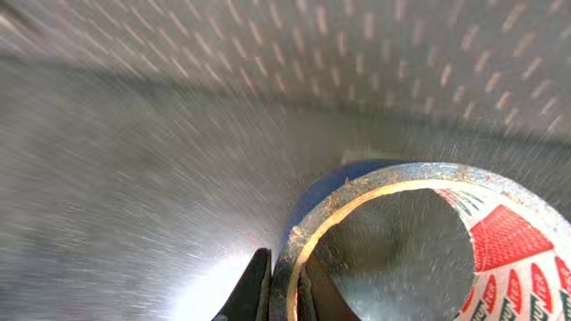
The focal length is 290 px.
Which sits in front relative to the camera, the spot at (439, 13) or the spot at (234, 305)? Answer: spot at (234, 305)
Can you tell if the spot at (500, 16) is closer to the camera than the spot at (310, 282)? Answer yes or no. Answer: No.
The spot at (247, 294) or the spot at (16, 190), which one's closer? Answer: spot at (247, 294)
